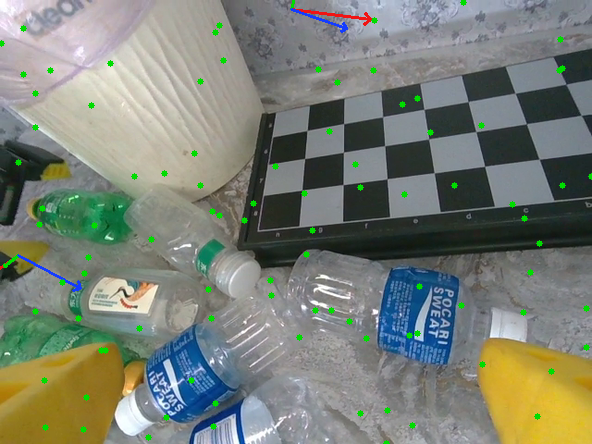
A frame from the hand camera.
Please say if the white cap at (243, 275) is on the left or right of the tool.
left

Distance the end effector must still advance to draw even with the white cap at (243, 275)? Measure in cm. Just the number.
19.9

